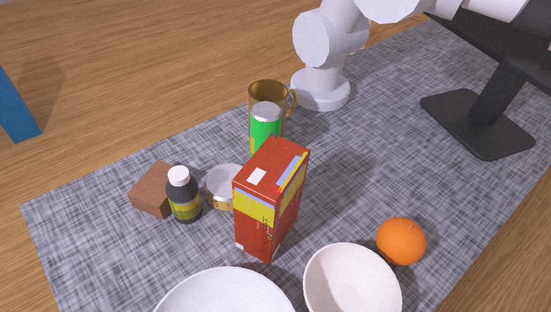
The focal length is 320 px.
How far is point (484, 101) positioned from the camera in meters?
0.729

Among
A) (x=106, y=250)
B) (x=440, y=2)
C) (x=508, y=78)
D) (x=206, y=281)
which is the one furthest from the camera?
(x=508, y=78)

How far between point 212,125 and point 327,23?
31.2 cm

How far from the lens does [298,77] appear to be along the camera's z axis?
2.562 ft

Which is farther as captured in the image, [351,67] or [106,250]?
[351,67]

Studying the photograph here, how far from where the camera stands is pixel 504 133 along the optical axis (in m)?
0.726

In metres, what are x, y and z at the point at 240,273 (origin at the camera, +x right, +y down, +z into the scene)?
(-0.048, 0.162, 0.446)

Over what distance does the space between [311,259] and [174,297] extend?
0.619 feet

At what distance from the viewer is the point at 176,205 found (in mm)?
494

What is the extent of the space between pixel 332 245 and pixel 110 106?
64.47 inches

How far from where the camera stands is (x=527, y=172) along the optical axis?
0.662 metres

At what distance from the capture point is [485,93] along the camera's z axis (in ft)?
2.371

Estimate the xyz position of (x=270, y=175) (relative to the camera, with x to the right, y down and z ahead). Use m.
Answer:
(-0.006, 0.024, 0.397)

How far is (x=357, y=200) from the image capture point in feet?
1.930

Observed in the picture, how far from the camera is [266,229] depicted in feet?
1.397

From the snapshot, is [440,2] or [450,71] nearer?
[440,2]

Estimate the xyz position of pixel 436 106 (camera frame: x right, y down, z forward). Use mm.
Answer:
(389, -120, 779)

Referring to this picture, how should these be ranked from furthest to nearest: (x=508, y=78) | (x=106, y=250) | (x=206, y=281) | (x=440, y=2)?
(x=508, y=78) > (x=106, y=250) > (x=206, y=281) > (x=440, y=2)

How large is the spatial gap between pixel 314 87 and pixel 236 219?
1.334 ft

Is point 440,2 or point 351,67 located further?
point 351,67

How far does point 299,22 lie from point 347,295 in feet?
1.679

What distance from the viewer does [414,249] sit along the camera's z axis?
465 mm

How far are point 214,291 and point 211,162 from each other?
0.254 metres
